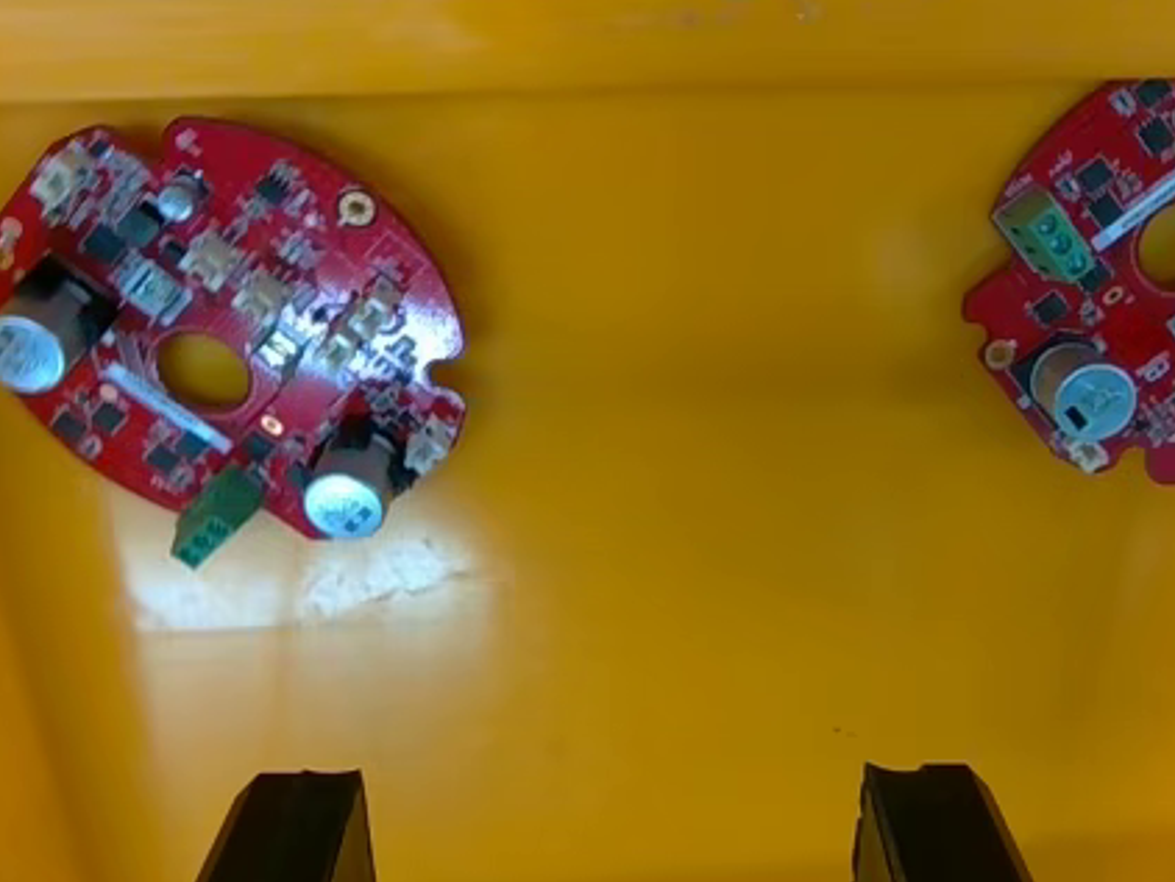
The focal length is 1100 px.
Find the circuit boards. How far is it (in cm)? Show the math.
Pixel: (232, 329)
Edges: (46, 153), (400, 492)
Size in pixels = √((400 − 46)² + (492 − 153)²) = 490 px
Actual size ≈ 8.9 cm
Distance from the camera = focal length × actual size / size in pixels = 1100 × 8.9 / 490 = 20.0 cm
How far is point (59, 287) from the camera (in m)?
0.198
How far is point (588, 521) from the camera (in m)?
0.244
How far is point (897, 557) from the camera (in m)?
0.255
